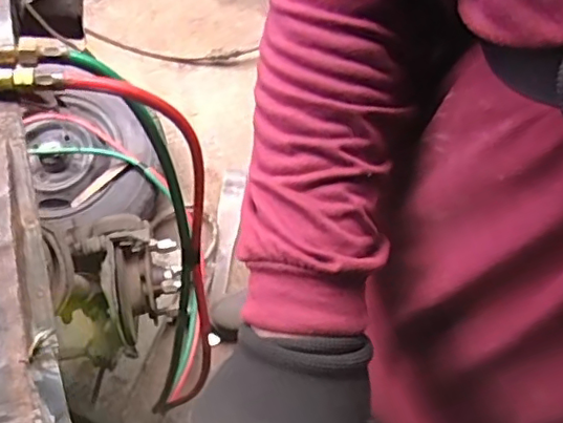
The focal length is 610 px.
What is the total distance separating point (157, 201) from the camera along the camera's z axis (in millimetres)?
1467

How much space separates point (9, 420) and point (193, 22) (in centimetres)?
161.2

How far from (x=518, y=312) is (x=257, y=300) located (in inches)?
5.44

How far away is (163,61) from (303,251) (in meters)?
1.538

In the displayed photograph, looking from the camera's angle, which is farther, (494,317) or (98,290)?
(98,290)

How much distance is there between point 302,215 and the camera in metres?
0.350

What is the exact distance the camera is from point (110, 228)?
97.5cm

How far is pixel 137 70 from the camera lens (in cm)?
173.0

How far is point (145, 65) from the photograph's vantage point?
1.749m

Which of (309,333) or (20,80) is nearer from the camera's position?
(309,333)

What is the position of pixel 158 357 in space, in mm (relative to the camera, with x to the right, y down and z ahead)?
(-282, 336, 1375)

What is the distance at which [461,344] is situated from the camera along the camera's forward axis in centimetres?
37.8

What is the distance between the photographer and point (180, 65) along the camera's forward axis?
5.769ft

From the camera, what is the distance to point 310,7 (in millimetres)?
352

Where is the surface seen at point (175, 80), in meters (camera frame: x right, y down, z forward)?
(-0.301, -0.371, 1.717)

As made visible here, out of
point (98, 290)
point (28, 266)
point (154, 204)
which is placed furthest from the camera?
point (154, 204)

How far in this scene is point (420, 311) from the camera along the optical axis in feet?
1.287

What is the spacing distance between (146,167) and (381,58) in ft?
3.724

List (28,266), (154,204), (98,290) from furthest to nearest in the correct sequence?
(154,204) → (98,290) → (28,266)

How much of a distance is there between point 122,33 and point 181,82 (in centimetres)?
26.1

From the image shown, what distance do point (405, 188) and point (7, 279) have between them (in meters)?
0.281

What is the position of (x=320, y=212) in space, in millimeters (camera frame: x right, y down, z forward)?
(21, 1, 349)

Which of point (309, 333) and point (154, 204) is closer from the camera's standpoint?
point (309, 333)
